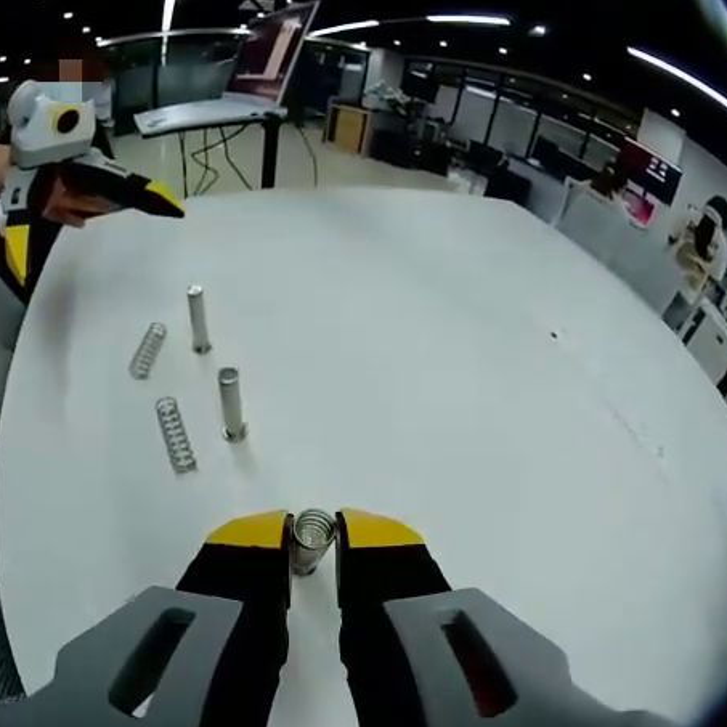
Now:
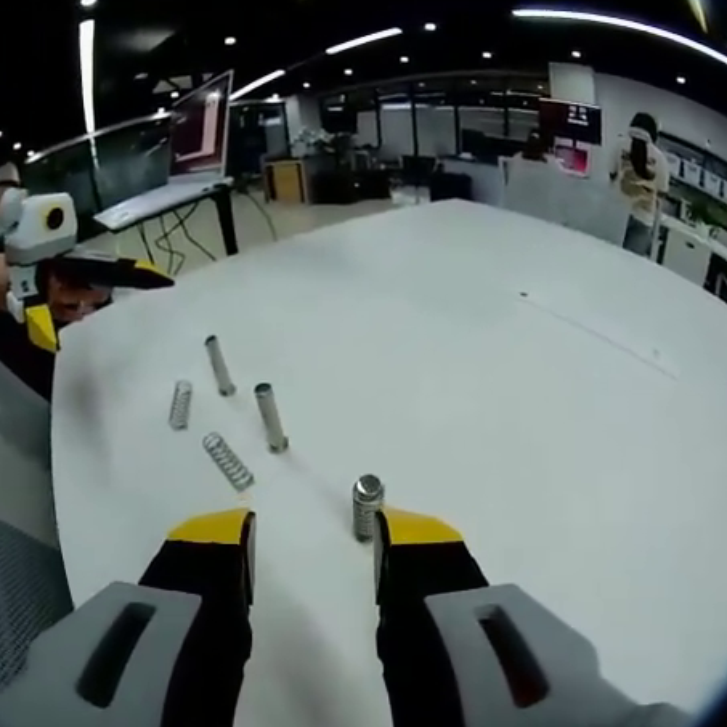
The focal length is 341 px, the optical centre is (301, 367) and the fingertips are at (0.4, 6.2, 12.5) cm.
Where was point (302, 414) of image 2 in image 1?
[270, 398]
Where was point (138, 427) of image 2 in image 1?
[100, 363]
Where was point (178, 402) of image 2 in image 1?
[147, 346]
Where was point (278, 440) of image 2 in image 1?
[236, 427]
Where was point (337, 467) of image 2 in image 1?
[291, 475]
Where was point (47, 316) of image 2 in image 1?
[24, 239]
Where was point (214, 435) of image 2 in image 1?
[170, 401]
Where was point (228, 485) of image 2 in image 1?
[169, 462]
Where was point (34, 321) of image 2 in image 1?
[9, 243]
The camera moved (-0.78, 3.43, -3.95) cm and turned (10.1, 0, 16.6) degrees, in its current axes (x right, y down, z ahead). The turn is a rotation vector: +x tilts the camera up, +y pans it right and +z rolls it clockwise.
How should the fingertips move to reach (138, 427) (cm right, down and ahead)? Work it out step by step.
Match in image 1: (100, 363)
Lens distortion: noticeable, but triangulation still works here
Corrected for the turn = (100, 363) rotated by (-10.1, 0, -16.6) degrees = (110, 483)
Parallax in y = 483 - 427 = 56 px
Pixels from centre = 483 - 367 = 116 px
Depth = (focal length * move down - pixels from centre * move ahead) / parallax = (341 * 3.43 - 116 * (-3.95)) / 56 = (1169.63 - (-458.2)) / 56 = 1627.83 / 56 = 29.1 cm
Right of the camera ≈ -15.3 cm
Down from the camera ≈ 5.7 cm
From the fingertips = (right, down, depth) - fingertips = (-15.3, 5.7, 29.1) - (0.4, 6.2, 12.5) = (-15.7, -0.5, 16.6) cm
Between the fingers? no
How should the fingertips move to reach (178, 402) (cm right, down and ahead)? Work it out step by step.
Match in image 1: (147, 346)
Lens distortion: small
Corrected for the turn = (147, 346) rotated by (-10.1, 0, -16.6) degrees = (154, 451)
Parallax in y = 451 - 402 = 49 px
Pixels from centre = 451 - 367 = 84 px
Depth = (focal length * move down - pixels from centre * move ahead) / parallax = (341 * 3.43 - 84 * (-3.95)) / 49 = (1169.63 - (-331.8)) / 49 = 1501.43 / 49 = 30.6 cm
Right of the camera ≈ -11.6 cm
Down from the camera ≈ 3.3 cm
From the fingertips = (right, down, depth) - fingertips = (-11.6, 3.3, 30.6) - (0.4, 6.2, 12.5) = (-12.0, -2.9, 18.1) cm
Between the fingers? no
